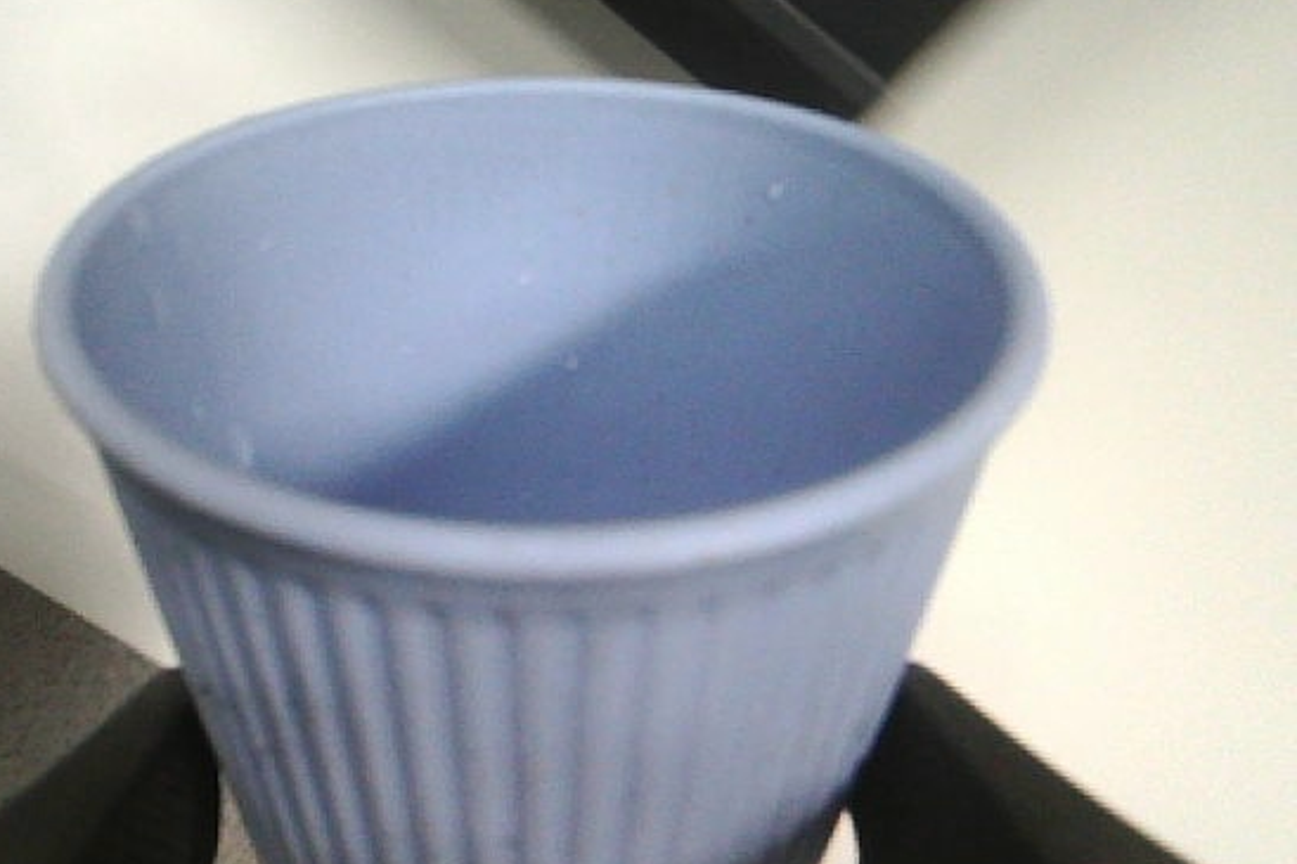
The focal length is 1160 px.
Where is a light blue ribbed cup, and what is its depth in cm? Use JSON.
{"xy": [543, 422], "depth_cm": 15.5}
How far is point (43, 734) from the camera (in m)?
0.40
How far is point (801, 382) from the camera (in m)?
0.13
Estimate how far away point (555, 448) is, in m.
0.16
